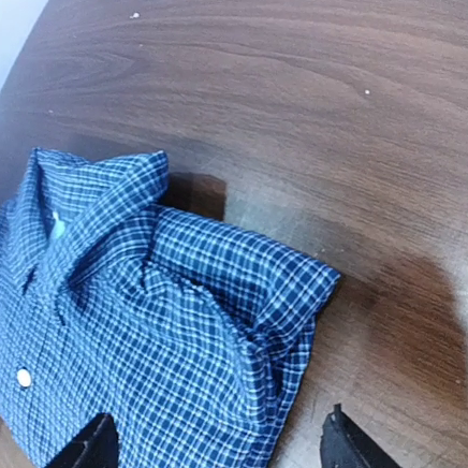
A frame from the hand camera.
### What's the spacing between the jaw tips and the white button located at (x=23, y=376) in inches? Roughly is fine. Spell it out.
Eight inches.

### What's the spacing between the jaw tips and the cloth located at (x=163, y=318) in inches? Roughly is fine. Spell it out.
Three inches.

